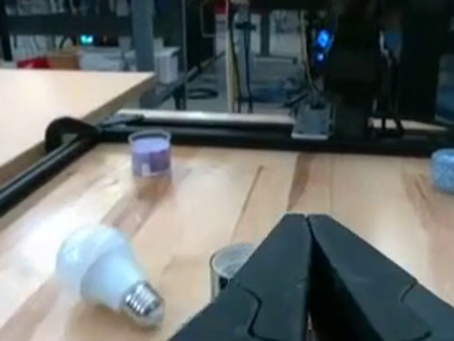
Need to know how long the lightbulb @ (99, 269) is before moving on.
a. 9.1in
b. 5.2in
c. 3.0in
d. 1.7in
c. 3.0in
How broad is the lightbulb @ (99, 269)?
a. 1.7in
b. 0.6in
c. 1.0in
a. 1.7in
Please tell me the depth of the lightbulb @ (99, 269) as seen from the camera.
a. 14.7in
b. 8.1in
a. 14.7in
